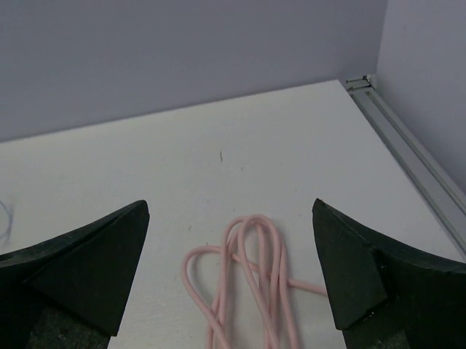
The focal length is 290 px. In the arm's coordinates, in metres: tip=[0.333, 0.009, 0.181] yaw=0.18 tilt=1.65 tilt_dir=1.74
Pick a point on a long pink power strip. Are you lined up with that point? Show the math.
Long pink power strip: pixel (271, 292)
Where the gripper would land, going straight down: (262, 313)
Gap right in the picture ≈ 0.008 m
Gap up in the picture ≈ 0.026 m
Picture right, in the arm's axes = (cos(yaw), sin(yaw)) = (cos(0.18), sin(0.18)) = (0.984, 0.179)
Picture up, in the arm's axes = (-sin(yaw), cos(yaw)) = (-0.179, 0.984)
Move = gap right × picture right + gap up × picture up = 0.008 × (0.984, 0.179) + 0.026 × (-0.179, 0.984) = (0.003, 0.027) m
New position = tip + move = (0.333, 0.009) + (0.003, 0.027) = (0.336, 0.036) m
Distance to move = √(0.003² + 0.027²) = 0.027 m
Lined up (within 0.02 m)? 0.027 ≥ 0.02, so no
